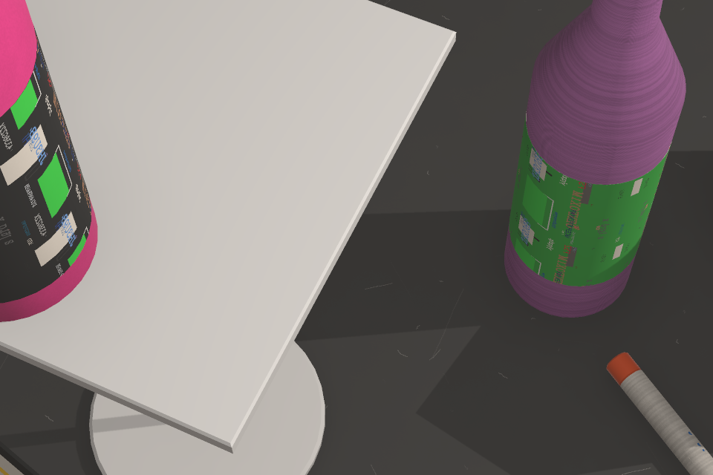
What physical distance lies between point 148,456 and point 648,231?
0.330 metres

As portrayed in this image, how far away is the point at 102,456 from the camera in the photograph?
827mm

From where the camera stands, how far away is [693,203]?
0.913 m

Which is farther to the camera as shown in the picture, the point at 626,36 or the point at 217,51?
the point at 626,36

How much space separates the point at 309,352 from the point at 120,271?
12.43 inches

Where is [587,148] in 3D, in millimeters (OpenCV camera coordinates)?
(113, -43, 720)

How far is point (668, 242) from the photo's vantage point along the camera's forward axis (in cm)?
90.0

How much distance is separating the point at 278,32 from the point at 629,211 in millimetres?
248

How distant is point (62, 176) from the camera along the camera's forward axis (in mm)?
509

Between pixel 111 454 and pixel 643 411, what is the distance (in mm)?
301

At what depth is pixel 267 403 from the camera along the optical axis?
842 millimetres

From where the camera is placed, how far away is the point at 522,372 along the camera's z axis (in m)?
0.858

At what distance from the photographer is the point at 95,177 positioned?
582 mm

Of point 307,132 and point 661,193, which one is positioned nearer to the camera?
point 307,132

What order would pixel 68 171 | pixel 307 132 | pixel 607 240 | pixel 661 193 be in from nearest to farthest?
pixel 68 171 → pixel 307 132 → pixel 607 240 → pixel 661 193

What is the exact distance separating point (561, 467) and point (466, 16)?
0.322 metres

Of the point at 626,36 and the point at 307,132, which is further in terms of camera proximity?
the point at 626,36

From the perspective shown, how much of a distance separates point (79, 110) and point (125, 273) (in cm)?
7.9

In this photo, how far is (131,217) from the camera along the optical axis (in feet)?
1.879

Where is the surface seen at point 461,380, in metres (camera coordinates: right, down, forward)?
(0.061, 0.083, 0.856)

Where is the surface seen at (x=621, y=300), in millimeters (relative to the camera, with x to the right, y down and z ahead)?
(158, 38, 880)

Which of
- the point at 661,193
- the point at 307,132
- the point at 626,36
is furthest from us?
the point at 661,193

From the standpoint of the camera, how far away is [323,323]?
875 millimetres
